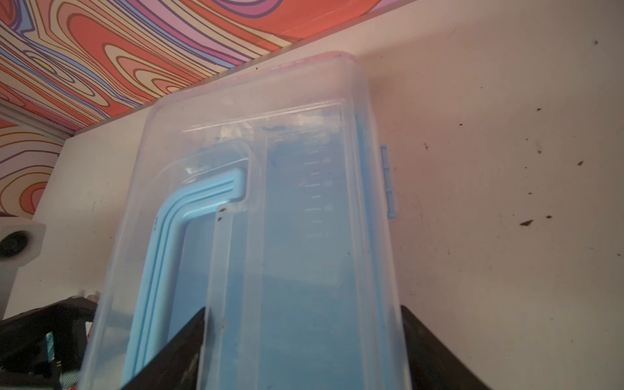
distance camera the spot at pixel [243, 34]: I'd estimate 35.5 centimetres.
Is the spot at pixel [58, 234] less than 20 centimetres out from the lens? no
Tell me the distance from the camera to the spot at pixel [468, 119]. The spot at pixel [468, 119] sits about 19.4 centimetres away.
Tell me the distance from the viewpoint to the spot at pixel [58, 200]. Depth: 53.7 centimetres.
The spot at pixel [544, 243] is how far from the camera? About 15.0 centimetres.
